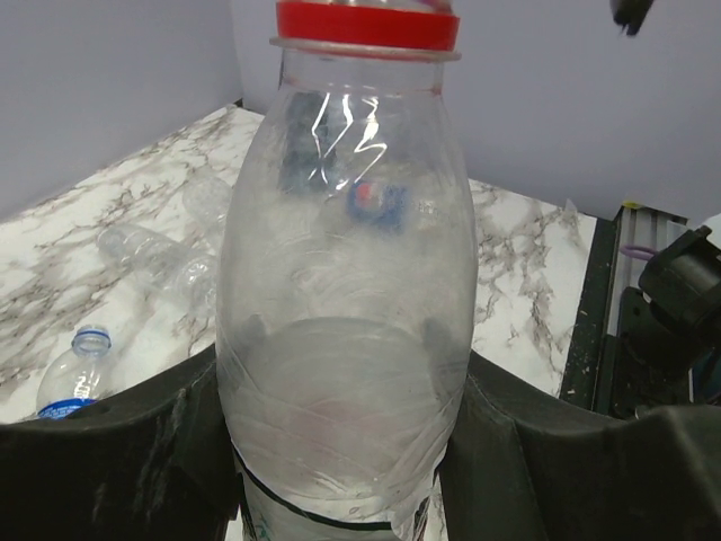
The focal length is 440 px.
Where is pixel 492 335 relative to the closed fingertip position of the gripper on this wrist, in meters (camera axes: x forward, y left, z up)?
(0.340, -0.150, -0.047)

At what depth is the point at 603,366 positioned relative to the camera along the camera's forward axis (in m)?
0.467

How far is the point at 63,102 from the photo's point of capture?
59.7 centimetres

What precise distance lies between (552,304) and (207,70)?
71.4 centimetres

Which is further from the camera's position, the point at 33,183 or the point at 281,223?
the point at 33,183

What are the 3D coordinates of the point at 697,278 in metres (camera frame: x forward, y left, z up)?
(0.376, -0.288, -0.003)

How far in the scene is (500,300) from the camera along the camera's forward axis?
529 millimetres

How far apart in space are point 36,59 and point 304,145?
2.208 ft

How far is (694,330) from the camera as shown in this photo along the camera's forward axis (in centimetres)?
38.4

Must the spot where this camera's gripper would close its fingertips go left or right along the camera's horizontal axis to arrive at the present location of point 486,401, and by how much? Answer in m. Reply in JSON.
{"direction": "right", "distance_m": 0.029}

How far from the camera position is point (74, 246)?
1.799ft

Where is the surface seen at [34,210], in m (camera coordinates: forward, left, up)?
(0.596, 0.450, 0.090)

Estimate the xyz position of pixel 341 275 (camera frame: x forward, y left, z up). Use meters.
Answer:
(0.075, 0.004, 0.000)

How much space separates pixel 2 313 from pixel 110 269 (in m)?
0.112

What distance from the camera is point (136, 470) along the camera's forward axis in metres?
0.063

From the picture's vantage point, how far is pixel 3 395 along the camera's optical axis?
0.400 m

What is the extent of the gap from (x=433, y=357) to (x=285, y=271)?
0.109 feet

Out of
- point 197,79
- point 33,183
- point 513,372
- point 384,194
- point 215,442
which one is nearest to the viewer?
point 384,194

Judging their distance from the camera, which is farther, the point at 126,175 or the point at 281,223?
the point at 126,175

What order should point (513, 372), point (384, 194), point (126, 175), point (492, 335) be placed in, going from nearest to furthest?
point (384, 194), point (513, 372), point (492, 335), point (126, 175)

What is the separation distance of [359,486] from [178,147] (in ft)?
2.525

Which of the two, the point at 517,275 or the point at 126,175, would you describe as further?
the point at 126,175

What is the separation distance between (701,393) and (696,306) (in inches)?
5.55

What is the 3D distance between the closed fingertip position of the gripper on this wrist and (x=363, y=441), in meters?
0.068

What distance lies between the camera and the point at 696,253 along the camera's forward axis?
38.2 centimetres

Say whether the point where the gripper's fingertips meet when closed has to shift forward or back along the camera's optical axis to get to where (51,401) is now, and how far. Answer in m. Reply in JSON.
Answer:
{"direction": "forward", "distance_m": 0.199}

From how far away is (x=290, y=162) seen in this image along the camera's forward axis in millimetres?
75
